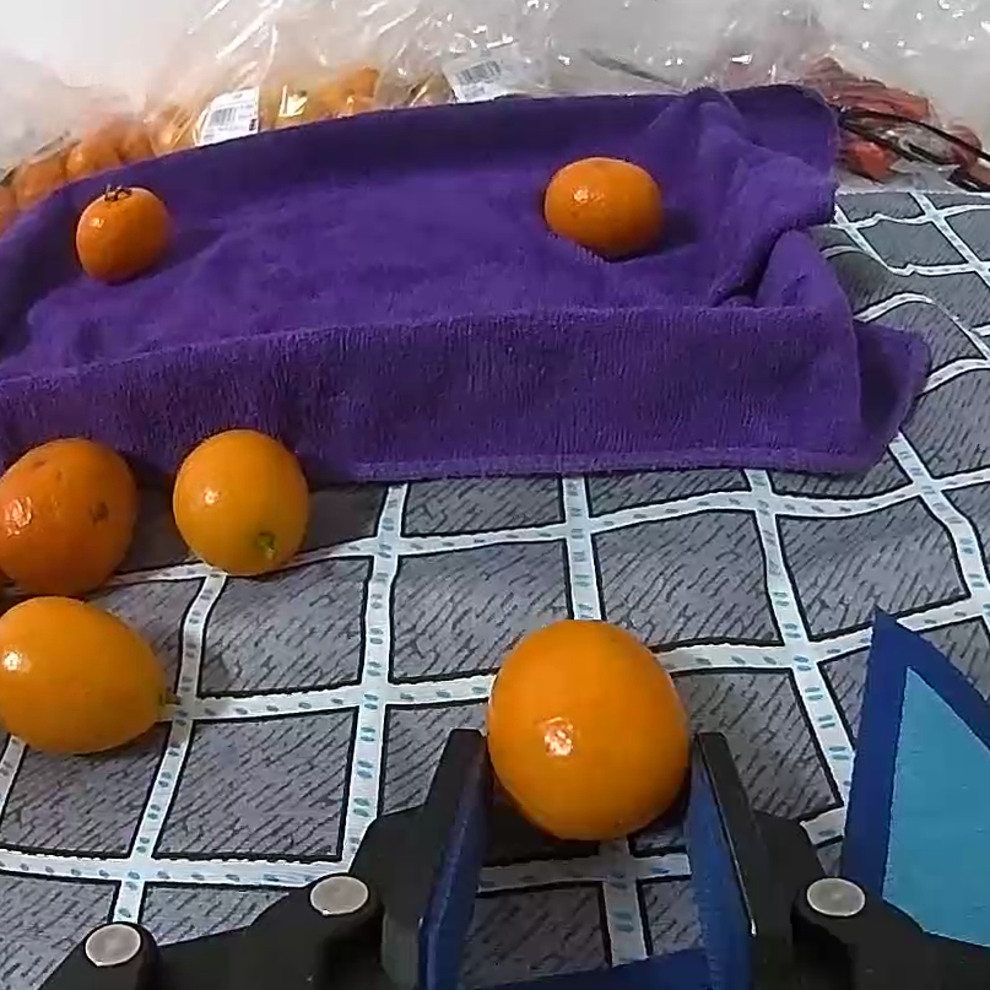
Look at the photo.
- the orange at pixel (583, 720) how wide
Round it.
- Roughly 3 cm.
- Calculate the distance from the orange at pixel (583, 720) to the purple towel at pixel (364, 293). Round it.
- Just about 18 cm.
